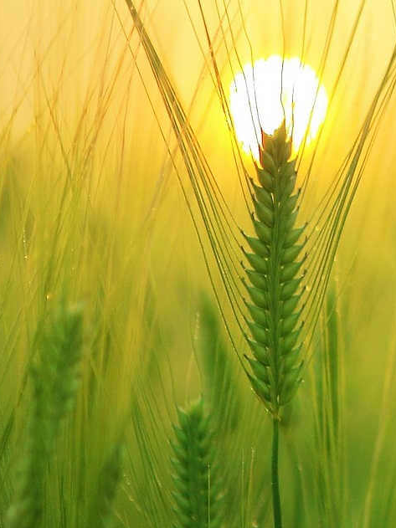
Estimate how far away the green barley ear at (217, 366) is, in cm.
76.7
